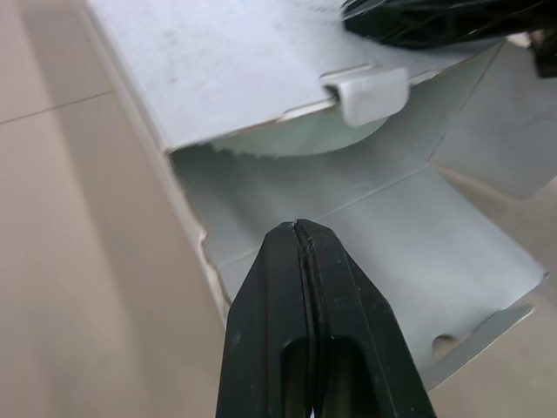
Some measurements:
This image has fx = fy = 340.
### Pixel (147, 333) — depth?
Approx. 14.3 cm.

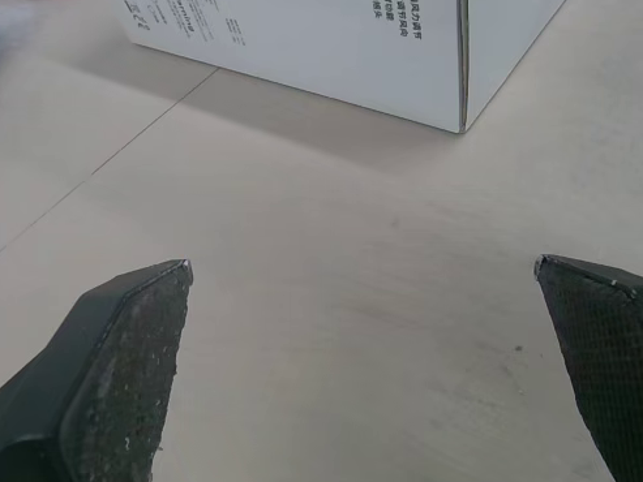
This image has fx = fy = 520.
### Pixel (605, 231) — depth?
Approx. 17.8 cm.

